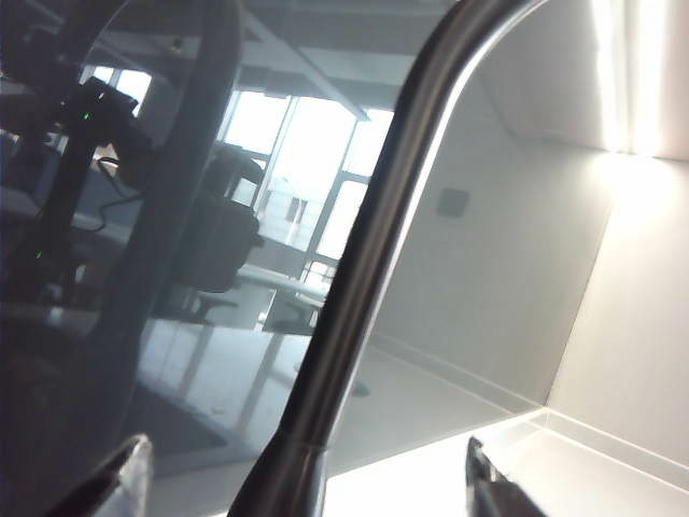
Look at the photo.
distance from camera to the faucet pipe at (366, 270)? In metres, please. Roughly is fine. 0.20 metres
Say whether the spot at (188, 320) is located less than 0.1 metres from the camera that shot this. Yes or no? no
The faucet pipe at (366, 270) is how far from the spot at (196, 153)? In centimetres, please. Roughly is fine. 10 centimetres
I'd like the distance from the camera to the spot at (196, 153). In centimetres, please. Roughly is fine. 23 centimetres
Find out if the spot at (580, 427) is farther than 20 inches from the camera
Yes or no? yes
